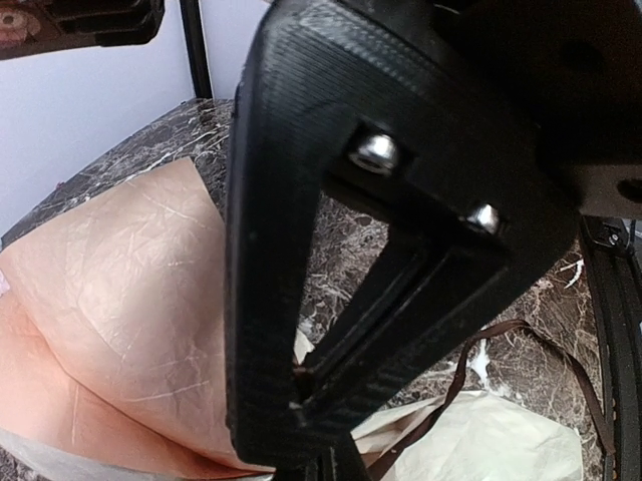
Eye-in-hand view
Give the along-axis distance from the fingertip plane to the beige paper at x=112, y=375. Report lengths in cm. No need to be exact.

2 centimetres

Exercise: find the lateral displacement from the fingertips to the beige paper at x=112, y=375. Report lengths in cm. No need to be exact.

8 centimetres to the left

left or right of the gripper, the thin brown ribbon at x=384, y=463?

right

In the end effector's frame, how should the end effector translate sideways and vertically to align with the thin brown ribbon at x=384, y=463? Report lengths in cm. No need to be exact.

3 centimetres to the right, 5 centimetres down

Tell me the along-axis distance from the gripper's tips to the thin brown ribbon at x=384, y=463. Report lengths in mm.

14 millimetres

